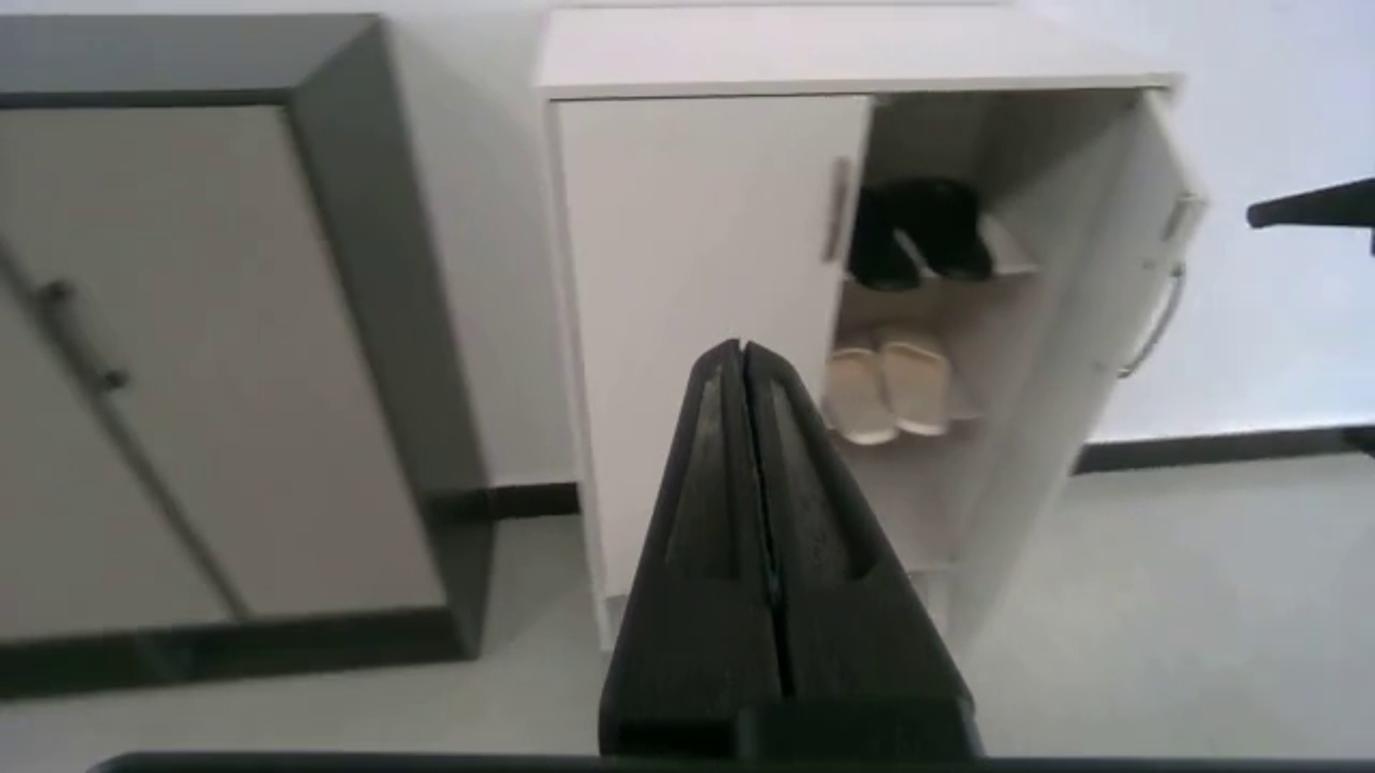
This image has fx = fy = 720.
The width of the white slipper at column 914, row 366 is 8.3 cm.
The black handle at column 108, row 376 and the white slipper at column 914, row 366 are 84.9 cm apart.
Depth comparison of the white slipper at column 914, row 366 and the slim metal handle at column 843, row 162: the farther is the white slipper.
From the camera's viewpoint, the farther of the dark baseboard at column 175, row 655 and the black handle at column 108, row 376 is the dark baseboard.
